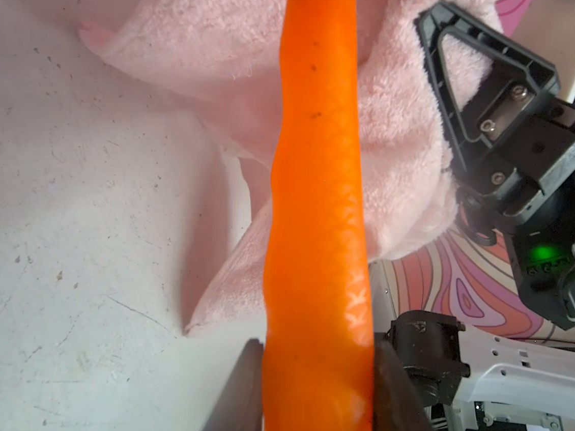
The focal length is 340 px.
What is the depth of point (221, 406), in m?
0.063
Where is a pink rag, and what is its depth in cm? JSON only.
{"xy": [195, 41], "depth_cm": 12.5}
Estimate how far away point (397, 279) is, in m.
0.738
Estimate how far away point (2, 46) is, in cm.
16.2
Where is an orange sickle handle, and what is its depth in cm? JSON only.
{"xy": [317, 364], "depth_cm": 7.0}
